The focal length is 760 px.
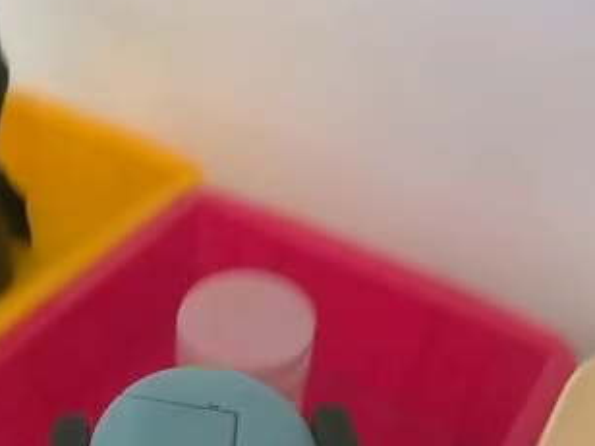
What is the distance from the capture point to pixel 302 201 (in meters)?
0.442

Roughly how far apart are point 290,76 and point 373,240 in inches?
3.97

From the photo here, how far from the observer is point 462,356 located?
0.313 meters

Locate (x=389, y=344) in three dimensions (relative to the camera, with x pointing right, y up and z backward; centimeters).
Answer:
(3.8, -5.2, -32.9)

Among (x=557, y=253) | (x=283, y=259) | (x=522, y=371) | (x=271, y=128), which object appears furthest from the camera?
(x=271, y=128)

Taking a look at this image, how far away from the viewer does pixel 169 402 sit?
0.533ft

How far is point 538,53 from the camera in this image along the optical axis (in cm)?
33.7

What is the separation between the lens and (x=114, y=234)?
0.322 metres

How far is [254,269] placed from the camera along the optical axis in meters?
0.345

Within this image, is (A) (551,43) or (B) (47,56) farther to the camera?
(B) (47,56)

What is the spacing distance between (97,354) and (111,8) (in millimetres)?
222

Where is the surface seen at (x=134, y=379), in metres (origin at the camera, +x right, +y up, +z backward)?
(-0.076, -0.073, -0.343)

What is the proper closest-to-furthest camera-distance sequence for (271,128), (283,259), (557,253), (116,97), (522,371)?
1. (522,371)
2. (283,259)
3. (557,253)
4. (271,128)
5. (116,97)

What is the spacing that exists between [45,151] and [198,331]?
0.631 feet

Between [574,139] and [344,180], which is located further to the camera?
[344,180]

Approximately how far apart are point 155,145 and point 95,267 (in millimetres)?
96

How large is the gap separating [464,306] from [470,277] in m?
0.106

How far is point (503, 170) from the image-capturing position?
37.4 cm

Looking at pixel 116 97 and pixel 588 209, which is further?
pixel 116 97

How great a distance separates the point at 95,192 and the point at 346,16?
15.5cm

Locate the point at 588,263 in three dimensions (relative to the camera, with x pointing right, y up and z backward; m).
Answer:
(0.133, -0.020, -0.376)

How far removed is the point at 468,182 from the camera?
1.261ft

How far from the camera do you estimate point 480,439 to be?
0.326m
